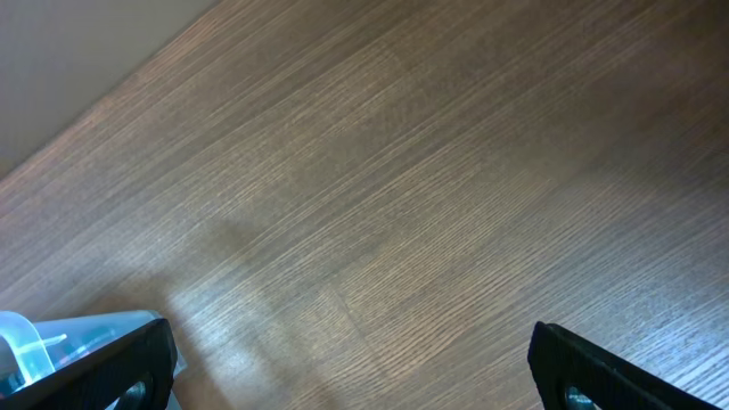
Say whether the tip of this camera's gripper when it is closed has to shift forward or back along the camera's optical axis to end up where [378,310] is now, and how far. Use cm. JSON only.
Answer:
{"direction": "forward", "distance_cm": 22.5}

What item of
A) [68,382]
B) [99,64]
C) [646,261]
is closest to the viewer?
[68,382]

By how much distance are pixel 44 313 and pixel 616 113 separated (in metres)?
0.558

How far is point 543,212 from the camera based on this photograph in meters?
0.313

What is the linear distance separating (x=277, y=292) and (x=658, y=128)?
358mm

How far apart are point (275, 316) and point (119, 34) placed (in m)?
0.288

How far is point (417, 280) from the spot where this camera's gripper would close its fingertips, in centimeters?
23.1

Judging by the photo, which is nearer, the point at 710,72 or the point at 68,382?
the point at 68,382

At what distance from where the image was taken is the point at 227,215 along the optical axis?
1.128 feet

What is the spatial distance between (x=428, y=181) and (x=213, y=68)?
236 millimetres

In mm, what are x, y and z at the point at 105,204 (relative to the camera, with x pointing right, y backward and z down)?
(-251, -359, 1)

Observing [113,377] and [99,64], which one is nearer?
[113,377]

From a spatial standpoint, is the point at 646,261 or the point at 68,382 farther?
the point at 646,261

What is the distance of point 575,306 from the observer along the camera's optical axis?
0.302 metres

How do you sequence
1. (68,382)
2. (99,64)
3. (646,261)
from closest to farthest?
(68,382), (646,261), (99,64)

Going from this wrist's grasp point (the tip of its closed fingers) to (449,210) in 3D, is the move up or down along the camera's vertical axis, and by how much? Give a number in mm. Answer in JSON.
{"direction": "up", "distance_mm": 29}

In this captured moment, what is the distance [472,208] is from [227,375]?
0.262m

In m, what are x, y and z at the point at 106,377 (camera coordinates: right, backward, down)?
(-0.048, -0.069, 0.033)

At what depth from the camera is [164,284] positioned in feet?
1.127

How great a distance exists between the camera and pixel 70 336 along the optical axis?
24.9 centimetres

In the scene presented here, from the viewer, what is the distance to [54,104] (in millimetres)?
344

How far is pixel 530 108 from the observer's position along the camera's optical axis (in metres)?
0.323

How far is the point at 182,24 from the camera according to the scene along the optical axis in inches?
14.21

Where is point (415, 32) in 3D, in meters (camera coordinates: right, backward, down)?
(0.050, -0.342, -0.159)

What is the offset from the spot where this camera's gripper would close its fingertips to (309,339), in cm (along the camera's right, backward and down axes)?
(-4.5, -22.9, 8.5)

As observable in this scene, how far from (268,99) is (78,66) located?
0.555 ft

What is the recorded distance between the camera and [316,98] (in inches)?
13.63
